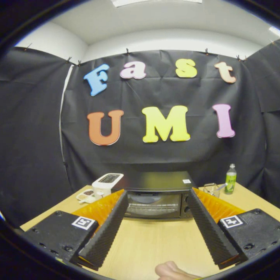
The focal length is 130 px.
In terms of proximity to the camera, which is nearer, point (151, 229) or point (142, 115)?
point (151, 229)

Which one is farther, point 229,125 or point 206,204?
point 229,125

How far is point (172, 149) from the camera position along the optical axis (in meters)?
0.88

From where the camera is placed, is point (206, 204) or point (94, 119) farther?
point (94, 119)

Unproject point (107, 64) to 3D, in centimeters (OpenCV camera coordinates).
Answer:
(-36.2, -86.5, 99.9)

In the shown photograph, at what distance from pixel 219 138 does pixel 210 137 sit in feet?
0.23

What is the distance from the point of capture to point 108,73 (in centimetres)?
98.8

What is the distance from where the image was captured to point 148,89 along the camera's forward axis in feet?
3.01

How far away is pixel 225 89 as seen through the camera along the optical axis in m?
0.80

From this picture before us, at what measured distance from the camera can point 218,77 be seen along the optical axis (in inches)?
31.77

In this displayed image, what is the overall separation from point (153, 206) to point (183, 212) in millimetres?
128

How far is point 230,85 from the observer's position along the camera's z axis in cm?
78.2

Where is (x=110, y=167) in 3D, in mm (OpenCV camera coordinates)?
(-234, 242, 940)

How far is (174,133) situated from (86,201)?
0.78 metres

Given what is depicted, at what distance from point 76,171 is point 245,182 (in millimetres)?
1490

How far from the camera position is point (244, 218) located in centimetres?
4.6

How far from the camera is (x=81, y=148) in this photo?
972 millimetres
